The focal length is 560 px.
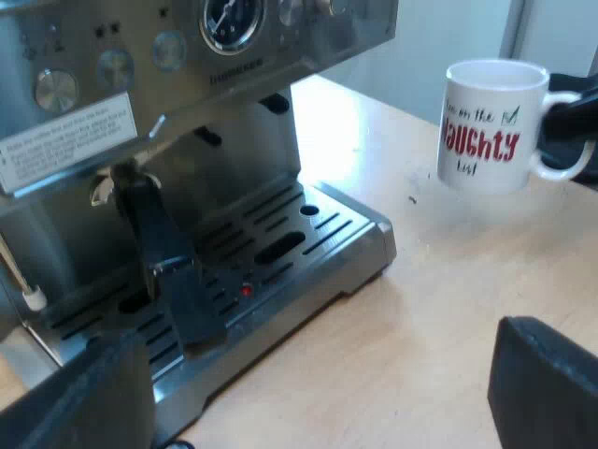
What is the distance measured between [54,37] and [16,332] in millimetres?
264

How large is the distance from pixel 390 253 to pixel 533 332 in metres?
0.433

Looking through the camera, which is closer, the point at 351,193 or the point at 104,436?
the point at 104,436

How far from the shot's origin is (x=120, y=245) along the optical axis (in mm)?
447

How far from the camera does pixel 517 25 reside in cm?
123.1

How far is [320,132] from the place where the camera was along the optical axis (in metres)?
0.748

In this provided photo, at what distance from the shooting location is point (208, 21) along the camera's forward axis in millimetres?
291

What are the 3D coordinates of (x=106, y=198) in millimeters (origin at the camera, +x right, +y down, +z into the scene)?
(-134, -27, 380)

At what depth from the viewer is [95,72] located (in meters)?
0.258

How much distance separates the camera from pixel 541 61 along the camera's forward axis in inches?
48.59

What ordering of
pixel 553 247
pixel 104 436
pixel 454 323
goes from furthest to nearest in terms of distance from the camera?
1. pixel 553 247
2. pixel 454 323
3. pixel 104 436

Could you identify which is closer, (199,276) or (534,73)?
(199,276)

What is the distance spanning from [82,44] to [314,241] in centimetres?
28.7

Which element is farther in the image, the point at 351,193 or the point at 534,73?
the point at 351,193

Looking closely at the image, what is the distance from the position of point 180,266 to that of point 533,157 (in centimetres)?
31.9

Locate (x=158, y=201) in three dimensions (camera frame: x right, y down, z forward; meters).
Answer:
(-0.081, -0.020, 0.312)

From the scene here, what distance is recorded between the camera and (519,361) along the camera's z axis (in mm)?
107

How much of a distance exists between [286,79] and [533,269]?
33.3 cm

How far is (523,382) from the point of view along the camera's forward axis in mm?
105

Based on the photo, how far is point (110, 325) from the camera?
42.6 centimetres

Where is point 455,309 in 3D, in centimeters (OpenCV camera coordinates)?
(13.5, 6.4, 51.5)

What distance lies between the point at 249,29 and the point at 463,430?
0.317 meters

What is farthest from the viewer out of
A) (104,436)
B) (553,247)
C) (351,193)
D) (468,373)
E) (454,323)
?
(351,193)
